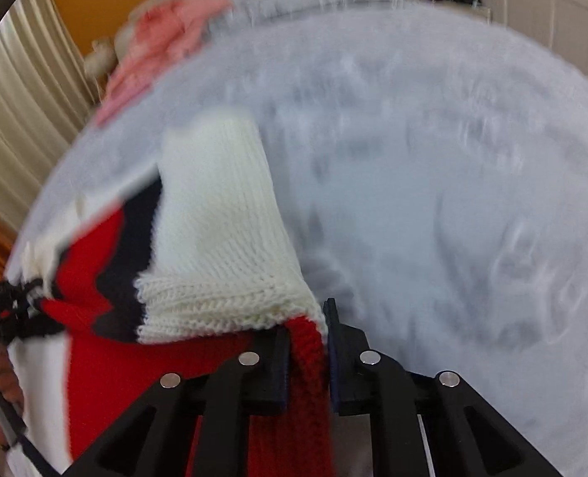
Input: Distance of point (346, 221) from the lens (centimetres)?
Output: 14.7 centimetres
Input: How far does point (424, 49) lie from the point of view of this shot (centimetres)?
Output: 28.8 centimetres
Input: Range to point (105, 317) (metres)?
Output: 0.126 metres
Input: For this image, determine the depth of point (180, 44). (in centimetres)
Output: 76.8 centimetres
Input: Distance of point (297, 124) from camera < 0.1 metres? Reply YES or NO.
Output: NO
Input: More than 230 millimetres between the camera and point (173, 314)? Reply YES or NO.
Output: NO
